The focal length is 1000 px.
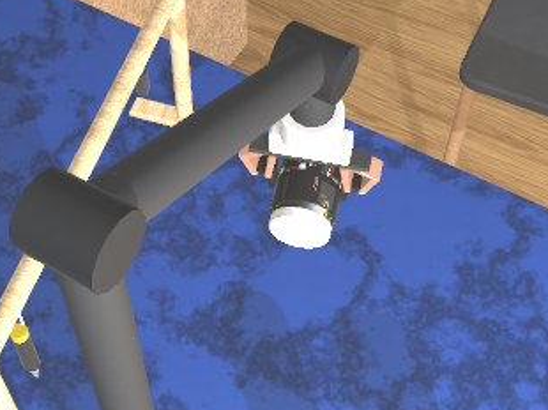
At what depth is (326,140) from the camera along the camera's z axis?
93.6 cm

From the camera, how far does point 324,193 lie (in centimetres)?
103.3

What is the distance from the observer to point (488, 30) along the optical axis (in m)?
1.922

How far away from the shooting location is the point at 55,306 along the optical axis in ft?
4.117

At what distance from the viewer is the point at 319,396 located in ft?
3.936

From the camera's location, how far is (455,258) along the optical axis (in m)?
1.308

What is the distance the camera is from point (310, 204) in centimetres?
102.3

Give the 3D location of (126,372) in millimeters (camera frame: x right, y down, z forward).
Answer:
(-108, 122, 730)

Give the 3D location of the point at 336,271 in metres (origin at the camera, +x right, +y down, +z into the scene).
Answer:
(0.079, 0.084, 1.293)

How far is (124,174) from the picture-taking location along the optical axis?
2.032ft

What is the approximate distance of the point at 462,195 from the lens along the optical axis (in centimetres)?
136.2
